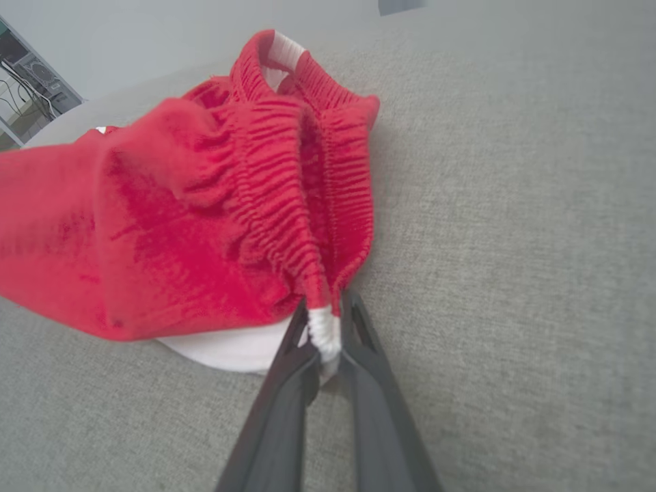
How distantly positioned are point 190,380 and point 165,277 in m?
0.042

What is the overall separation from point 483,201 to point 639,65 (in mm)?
89

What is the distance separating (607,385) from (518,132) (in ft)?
0.313

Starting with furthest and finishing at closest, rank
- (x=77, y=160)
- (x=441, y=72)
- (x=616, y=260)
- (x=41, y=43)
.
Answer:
(x=41, y=43), (x=441, y=72), (x=77, y=160), (x=616, y=260)

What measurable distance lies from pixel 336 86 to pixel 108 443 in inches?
7.15

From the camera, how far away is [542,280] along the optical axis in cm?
9.6

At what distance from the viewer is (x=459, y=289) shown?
10.3 cm

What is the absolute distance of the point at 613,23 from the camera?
6.08 inches

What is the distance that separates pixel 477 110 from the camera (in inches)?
5.84

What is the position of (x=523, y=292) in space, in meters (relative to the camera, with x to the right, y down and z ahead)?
(0.056, 0.014, 0.096)

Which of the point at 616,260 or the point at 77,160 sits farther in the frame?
the point at 77,160

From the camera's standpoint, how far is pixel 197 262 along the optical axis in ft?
0.353

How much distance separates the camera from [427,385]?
0.091 m

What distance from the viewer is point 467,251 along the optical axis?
0.110 meters

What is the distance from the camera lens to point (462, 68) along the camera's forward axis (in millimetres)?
173

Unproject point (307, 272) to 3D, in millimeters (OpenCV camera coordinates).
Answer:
(-6, 8, 96)

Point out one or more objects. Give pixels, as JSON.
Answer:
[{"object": "elastic waistband", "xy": [324, 331]}]

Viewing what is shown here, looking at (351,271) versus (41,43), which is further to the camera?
(41,43)
